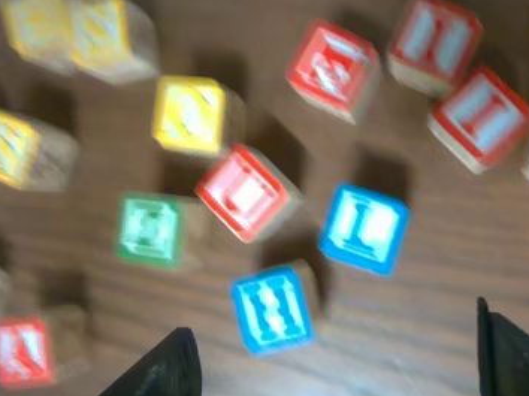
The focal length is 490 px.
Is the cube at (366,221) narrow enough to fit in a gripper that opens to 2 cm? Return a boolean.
false
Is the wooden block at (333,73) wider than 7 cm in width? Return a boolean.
false
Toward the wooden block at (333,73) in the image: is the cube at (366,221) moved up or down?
up
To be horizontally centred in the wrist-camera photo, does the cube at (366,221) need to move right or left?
left
